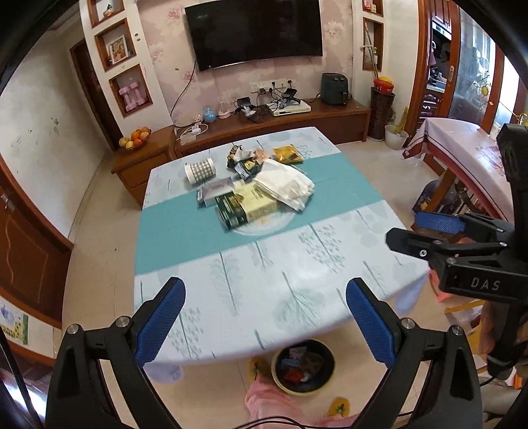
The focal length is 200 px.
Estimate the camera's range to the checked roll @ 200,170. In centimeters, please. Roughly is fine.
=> It's 55cm away.
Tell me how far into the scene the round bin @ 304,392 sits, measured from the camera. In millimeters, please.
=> Depth: 531mm.
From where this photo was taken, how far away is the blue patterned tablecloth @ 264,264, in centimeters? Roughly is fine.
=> The depth is 40cm.
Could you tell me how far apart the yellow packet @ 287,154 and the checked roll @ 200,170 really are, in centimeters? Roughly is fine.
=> Roughly 26cm in a straight line.
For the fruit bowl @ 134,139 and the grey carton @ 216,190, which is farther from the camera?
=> The fruit bowl, it's more distant.
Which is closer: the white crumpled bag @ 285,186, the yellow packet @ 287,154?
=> Closer: the white crumpled bag
